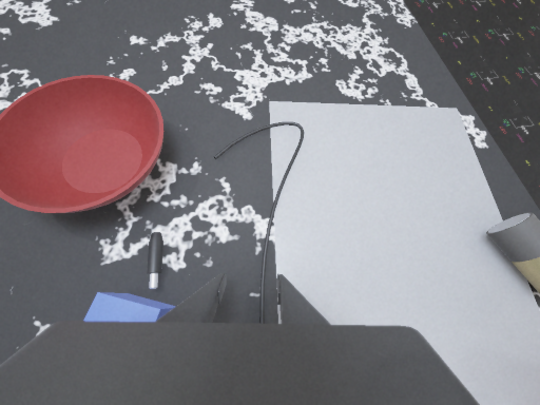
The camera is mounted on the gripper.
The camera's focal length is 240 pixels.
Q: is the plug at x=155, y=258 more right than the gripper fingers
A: No
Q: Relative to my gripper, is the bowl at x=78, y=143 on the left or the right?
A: Left
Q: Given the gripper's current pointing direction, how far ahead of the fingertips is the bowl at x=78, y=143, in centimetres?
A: 7.4 centimetres
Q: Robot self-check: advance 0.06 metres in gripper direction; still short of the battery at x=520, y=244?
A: No
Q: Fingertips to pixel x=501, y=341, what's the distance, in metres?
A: 0.196 metres
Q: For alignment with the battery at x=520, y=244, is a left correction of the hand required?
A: No
